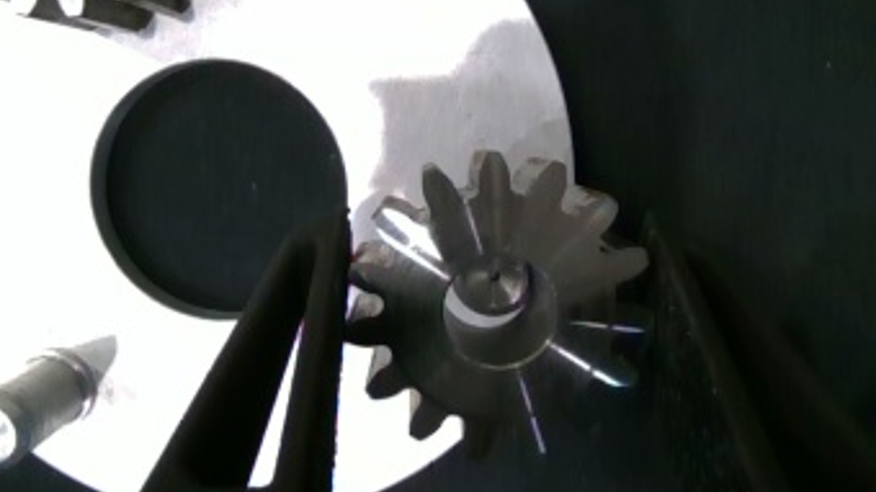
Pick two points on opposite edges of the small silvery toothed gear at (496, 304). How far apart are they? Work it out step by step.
Physical size ≈ 4.2 cm
Edges: (491, 447), (502, 159)
Size in pixels = √((502 - 491)² + (447 - 159)²) = 288 px
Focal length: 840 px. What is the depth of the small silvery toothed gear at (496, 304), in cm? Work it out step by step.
Distance = focal length · physical size / size in pixels = 840 · 4.2 / 288 = 12.2 cm
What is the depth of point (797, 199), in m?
0.165
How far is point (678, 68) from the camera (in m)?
0.161
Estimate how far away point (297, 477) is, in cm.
7.8
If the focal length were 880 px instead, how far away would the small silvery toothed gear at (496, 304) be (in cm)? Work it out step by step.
Distance = focal length · physical size / size in pixels = 880 · 4.2 / 288 = 12.8 cm
